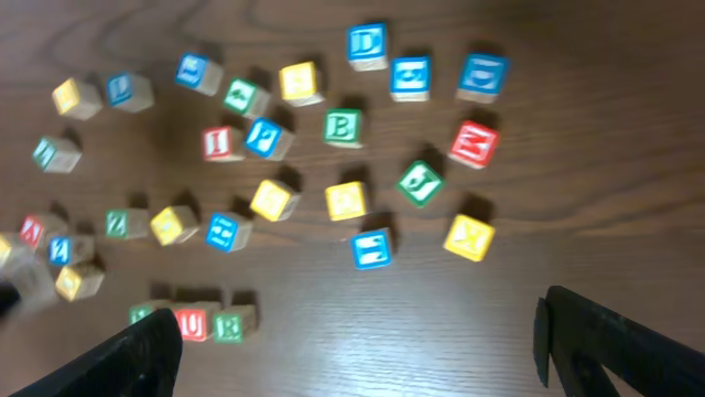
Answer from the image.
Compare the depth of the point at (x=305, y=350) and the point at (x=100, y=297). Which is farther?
the point at (x=100, y=297)
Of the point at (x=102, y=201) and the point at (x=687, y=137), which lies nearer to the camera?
the point at (x=687, y=137)
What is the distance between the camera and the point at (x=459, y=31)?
about 321mm
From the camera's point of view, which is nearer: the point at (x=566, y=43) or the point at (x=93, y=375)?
the point at (x=93, y=375)
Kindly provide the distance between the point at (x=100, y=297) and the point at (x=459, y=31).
about 496mm
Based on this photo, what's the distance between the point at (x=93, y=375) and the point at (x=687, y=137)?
about 385mm
